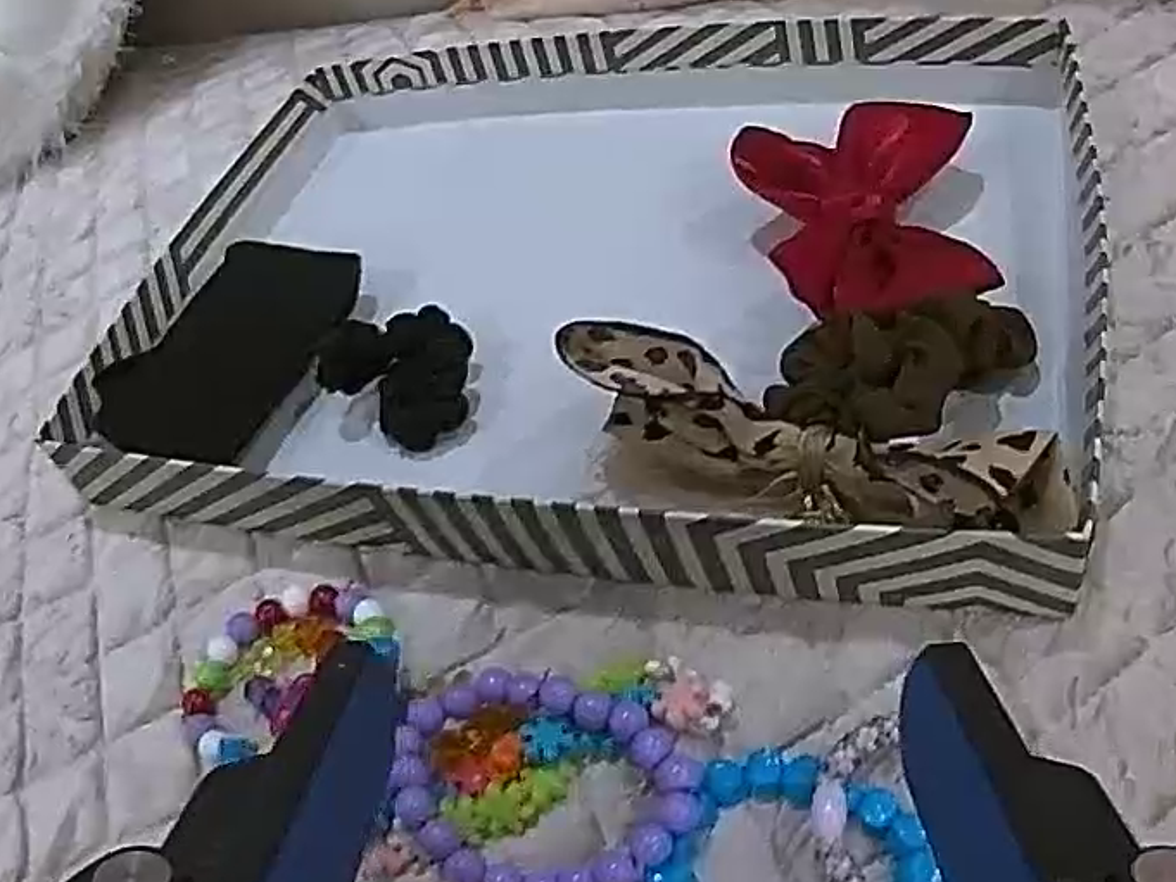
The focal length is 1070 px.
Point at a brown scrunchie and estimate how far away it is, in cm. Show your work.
Location: (900, 365)
Opposite edges: (763, 394), (1036, 350)
Apparent span = √((1036 - 763)² + (394 - 350)²) = 277 px
True span ≈ 7.6 cm
Distance = focal length × true span / apparent span = 1070 × 7.6 / 277 = 29.4 cm
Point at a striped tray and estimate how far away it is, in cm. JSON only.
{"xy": [572, 537], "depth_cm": 26.0}
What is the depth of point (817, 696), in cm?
24.1
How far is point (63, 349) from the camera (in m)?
0.432
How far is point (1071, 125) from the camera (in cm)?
32.7
